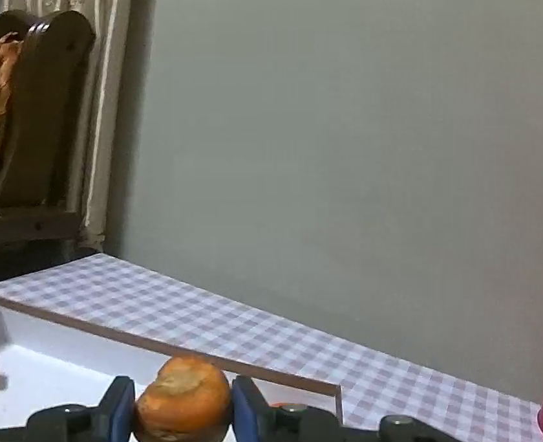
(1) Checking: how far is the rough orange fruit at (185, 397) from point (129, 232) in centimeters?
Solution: Around 71.7 centimeters.
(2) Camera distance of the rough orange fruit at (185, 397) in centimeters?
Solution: Estimated at 12.2 centimeters.
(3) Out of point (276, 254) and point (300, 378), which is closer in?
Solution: Pretty sure it's point (300, 378).
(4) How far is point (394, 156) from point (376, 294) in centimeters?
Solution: Straight line: 17.8 centimeters.
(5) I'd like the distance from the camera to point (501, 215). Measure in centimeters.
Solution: About 54.6 centimeters from the camera.
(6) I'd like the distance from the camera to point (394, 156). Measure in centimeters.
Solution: Roughly 60.2 centimeters from the viewpoint.
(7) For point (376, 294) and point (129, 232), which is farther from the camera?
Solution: It's point (129, 232).
